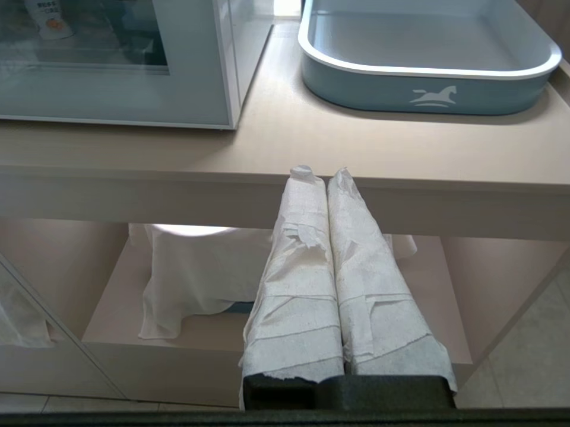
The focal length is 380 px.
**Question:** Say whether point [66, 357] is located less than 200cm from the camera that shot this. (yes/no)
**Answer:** Yes

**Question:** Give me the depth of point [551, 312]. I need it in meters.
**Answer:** It's about 1.283m away.

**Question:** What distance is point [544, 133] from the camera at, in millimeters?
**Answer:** 472mm from the camera.

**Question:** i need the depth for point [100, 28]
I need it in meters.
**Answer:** The depth is 0.391m.

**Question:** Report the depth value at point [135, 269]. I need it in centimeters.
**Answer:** Estimated at 93.8cm.

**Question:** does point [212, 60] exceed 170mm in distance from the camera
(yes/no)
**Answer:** Yes

